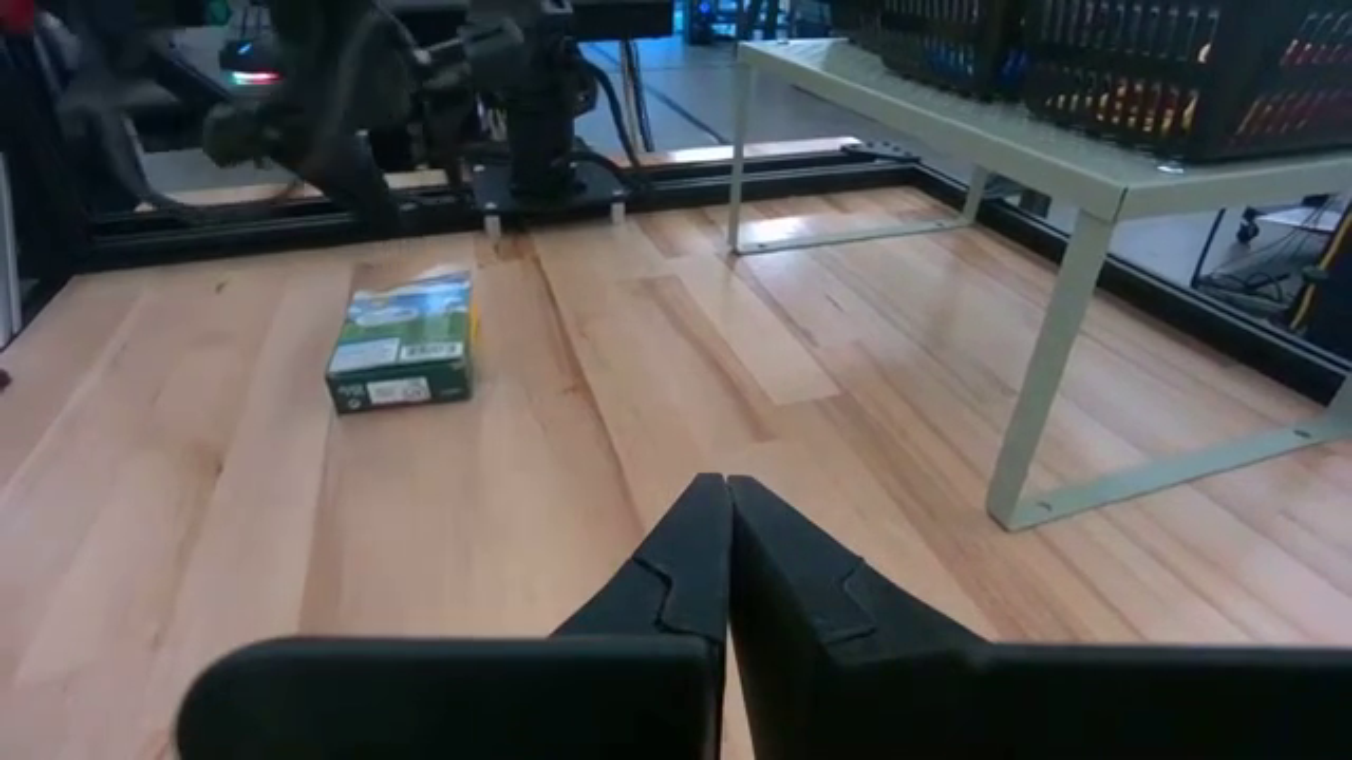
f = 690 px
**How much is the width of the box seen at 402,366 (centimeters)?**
approx. 7.5 cm

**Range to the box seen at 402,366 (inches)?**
approx. 14.1 in

